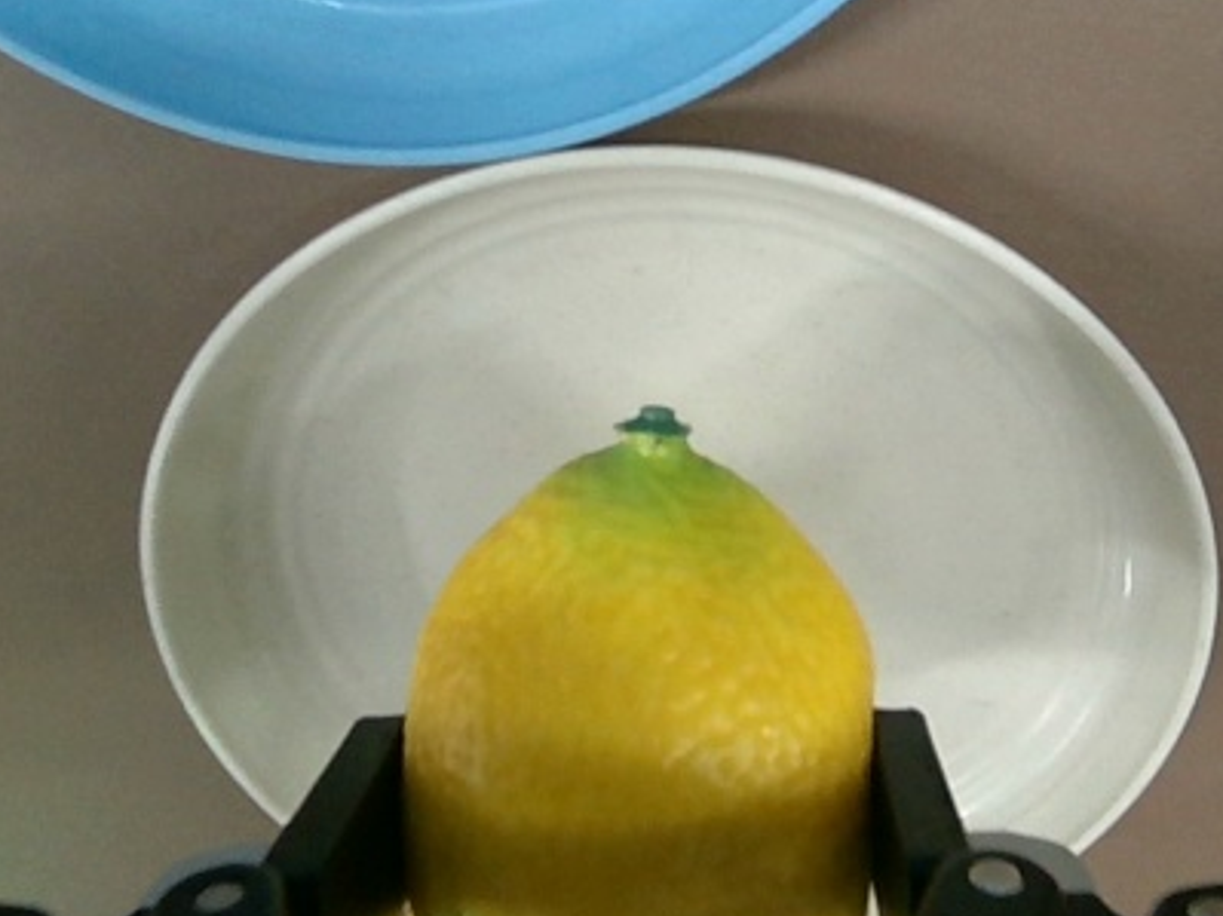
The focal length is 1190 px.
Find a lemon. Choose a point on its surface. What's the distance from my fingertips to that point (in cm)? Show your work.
Where the fingertips would meet: at (640, 758), depth ≈ 16.4 cm
Lemon: at (639, 718), depth ≈ 12.1 cm
Forward = object depth − fingertip depth = 12.1 − 16.4 = -4.3 cm
Right of the fingertips ≈ 0.3 cm
Down from the fingertips ≈ -2.0 cm
Distance = √(forward² + right² + down²) = √((-4.3)² + 0.3² + (-2.0)²) = 4.8 cm
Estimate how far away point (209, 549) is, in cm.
21.7
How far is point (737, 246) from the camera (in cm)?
18.4
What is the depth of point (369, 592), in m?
0.232
